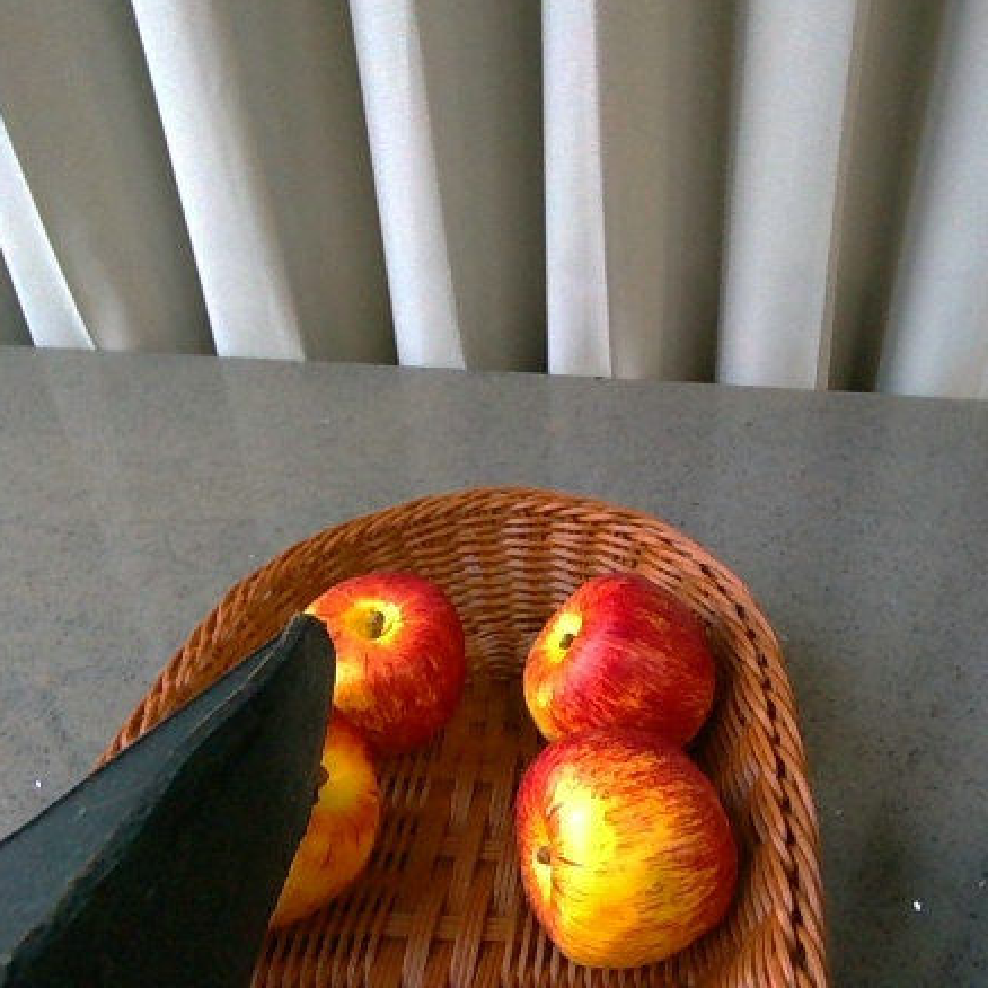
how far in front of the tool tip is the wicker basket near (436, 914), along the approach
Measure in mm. 113mm forward.
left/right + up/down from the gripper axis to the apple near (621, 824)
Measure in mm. It's 4mm to the left and 157mm down.
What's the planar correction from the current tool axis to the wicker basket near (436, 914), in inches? Move 2.7in to the left and 8.8in down.
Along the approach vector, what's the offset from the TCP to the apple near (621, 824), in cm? 9.8cm in the pointing direction.
